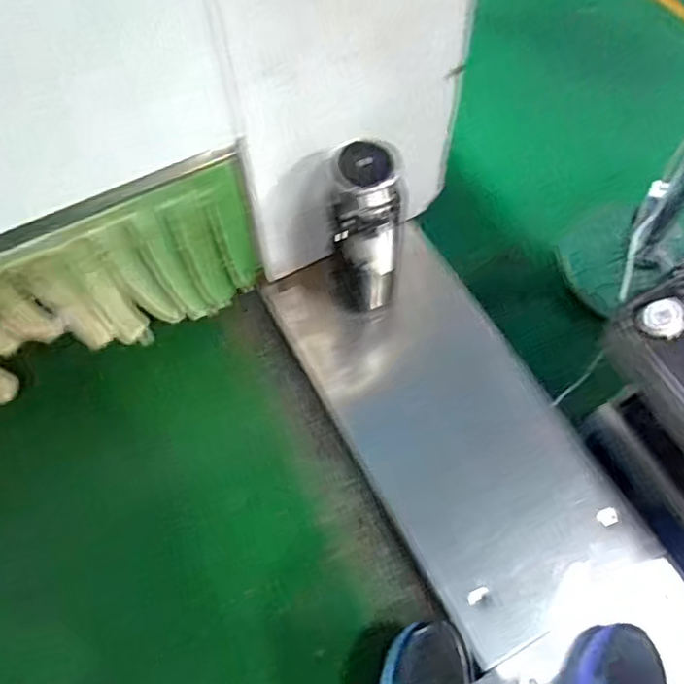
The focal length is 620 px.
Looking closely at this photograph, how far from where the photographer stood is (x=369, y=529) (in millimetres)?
714

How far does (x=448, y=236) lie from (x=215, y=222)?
147.1 centimetres

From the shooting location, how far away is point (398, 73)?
67.6 centimetres

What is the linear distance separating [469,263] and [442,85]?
1376 millimetres

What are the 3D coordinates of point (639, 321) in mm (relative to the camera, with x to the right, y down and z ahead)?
(309, -22, 644)

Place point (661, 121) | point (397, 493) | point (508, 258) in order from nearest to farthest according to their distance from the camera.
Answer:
point (397, 493) < point (661, 121) < point (508, 258)

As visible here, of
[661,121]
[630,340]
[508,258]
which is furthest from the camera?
[508,258]

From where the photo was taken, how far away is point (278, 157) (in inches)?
26.45

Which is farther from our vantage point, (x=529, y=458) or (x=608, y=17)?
(x=608, y=17)

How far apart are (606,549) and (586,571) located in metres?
0.03

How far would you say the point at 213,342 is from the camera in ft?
2.77

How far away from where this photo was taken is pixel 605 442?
833 millimetres

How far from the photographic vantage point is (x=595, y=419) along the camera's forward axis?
839 millimetres

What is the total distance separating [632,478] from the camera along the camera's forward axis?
816mm

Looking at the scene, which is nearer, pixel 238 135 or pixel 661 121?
pixel 238 135

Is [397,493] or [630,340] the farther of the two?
[397,493]

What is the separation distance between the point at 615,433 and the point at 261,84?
615mm

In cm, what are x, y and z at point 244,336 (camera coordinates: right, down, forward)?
(-13.2, -0.7, 83.8)

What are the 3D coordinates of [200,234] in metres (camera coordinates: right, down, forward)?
(-0.163, -0.123, 0.714)

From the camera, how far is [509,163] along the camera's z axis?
2037 mm

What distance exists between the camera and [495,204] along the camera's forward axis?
6.582 ft

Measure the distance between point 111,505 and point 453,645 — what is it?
44.1 centimetres

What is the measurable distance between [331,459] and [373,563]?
0.13m
